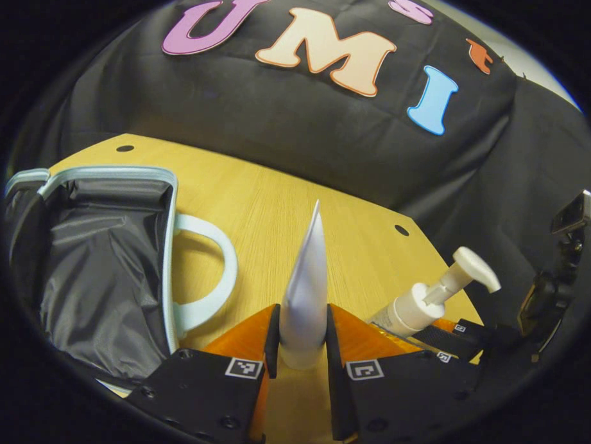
shallower of the spot at column 381, row 123 and the spot at column 199, row 259	the spot at column 199, row 259
nearer to lens (the spot at column 249, row 234 / the spot at column 271, row 317)	the spot at column 271, row 317
d(the spot at column 199, row 303, the spot at column 271, row 317)	78 millimetres
the spot at column 199, row 259–the spot at column 381, row 123 distance	585 millimetres
